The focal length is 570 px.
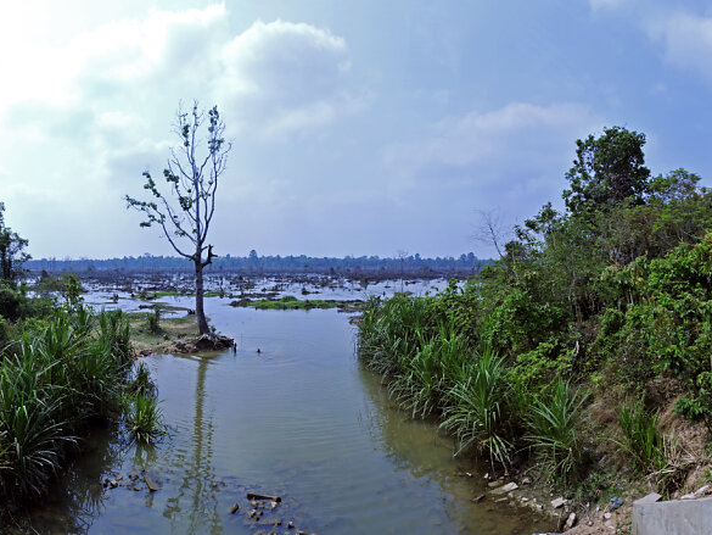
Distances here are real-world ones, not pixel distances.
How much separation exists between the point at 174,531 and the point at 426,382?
491cm

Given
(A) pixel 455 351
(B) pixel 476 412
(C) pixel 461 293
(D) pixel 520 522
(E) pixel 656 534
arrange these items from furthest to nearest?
(C) pixel 461 293, (A) pixel 455 351, (B) pixel 476 412, (D) pixel 520 522, (E) pixel 656 534

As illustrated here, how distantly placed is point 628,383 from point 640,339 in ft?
1.72

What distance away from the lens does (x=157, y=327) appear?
17.9 metres

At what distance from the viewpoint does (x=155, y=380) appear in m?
11.7

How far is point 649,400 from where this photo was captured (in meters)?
6.97

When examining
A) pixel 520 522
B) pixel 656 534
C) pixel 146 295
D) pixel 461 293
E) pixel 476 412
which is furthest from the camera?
pixel 146 295

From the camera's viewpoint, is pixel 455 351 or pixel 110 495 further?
pixel 455 351

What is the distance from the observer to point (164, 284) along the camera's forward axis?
55.7 m

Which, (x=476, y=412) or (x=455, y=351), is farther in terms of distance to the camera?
(x=455, y=351)

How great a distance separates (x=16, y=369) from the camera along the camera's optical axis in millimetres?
6506

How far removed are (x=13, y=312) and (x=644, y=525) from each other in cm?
1398

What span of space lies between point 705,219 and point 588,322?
99.9 inches

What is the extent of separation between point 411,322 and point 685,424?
6743 mm

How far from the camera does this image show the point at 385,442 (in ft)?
28.3

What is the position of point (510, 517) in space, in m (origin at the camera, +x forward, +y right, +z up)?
(6.29, 1.56, -2.61)

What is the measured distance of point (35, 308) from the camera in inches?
545

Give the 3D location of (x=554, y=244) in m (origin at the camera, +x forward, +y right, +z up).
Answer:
(10.49, 3.32, 0.40)

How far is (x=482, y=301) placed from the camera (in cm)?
1125

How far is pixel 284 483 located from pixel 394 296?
8.05 m

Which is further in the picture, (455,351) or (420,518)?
(455,351)

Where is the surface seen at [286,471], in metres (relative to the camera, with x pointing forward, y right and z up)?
(7.34, -0.93, -2.64)

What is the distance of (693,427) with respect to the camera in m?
6.18
